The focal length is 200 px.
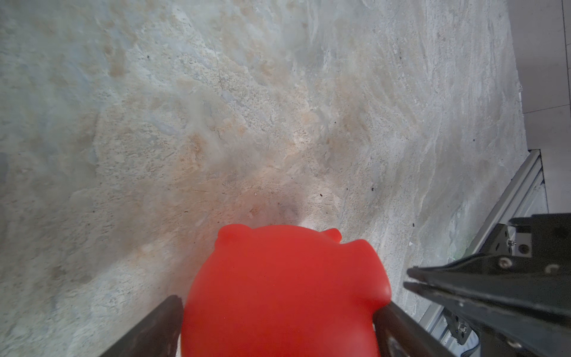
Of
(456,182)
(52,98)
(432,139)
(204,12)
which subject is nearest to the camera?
(52,98)

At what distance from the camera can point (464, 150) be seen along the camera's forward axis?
296mm

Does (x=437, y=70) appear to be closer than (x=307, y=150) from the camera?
No

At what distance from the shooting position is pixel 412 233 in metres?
0.247

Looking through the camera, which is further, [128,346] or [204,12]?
[204,12]

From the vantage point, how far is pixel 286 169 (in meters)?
0.165

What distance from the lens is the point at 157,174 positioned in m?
0.126

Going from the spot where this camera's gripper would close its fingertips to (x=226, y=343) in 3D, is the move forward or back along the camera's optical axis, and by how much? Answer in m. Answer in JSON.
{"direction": "back", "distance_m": 0.025}

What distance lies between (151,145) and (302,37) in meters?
0.142

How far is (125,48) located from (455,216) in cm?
40.6

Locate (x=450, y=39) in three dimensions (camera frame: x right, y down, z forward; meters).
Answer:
(0.232, -0.185, 0.268)

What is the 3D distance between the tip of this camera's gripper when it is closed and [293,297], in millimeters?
27

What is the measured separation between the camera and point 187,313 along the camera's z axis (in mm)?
84

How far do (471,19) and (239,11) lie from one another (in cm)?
35.7

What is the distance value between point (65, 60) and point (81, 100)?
0.063 ft

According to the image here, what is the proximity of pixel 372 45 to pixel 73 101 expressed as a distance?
24.6 centimetres

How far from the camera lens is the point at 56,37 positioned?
0.103 m

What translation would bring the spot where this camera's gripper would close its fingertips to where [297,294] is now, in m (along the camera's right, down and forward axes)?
(0.007, -0.014, -0.023)

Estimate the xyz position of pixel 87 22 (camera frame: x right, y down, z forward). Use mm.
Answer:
(-103, -83, 108)

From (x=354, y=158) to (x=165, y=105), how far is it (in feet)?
0.545

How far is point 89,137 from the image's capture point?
0.111 metres

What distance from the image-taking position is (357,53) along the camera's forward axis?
195 mm

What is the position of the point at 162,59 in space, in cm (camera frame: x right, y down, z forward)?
(-7.2, -7.3, 12.4)

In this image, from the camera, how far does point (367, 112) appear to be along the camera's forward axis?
20.4 cm

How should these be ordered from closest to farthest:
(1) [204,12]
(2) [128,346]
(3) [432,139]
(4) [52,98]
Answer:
(2) [128,346] < (4) [52,98] < (1) [204,12] < (3) [432,139]

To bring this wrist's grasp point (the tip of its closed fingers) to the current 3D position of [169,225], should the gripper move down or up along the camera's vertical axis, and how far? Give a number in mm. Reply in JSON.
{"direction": "up", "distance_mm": 26}
